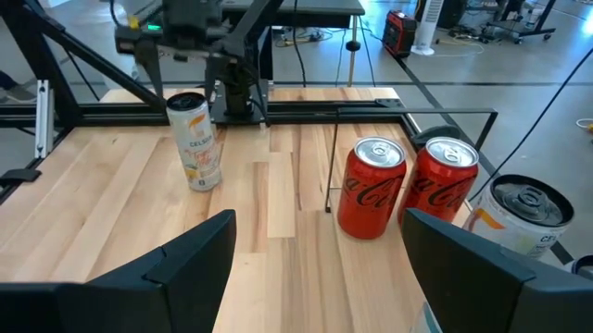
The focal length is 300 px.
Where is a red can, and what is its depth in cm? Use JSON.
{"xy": [375, 162], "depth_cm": 31.0}
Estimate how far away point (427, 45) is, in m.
3.340
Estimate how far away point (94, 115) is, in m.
0.660
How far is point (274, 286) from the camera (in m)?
0.380
